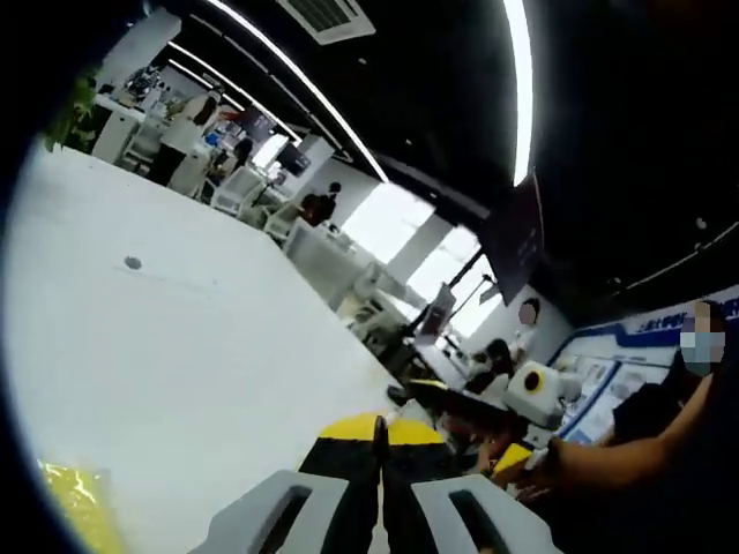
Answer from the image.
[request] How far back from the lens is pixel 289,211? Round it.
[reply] 2.7 meters
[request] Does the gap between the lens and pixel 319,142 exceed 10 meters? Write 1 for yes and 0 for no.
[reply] 0
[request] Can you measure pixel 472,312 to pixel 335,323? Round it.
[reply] 4.1 meters
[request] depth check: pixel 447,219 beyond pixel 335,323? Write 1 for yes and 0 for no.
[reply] 1
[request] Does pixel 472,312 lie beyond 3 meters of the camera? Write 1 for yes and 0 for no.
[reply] 1
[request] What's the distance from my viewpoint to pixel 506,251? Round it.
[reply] 0.8 meters
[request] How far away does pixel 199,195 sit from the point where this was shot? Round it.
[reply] 1.9 meters
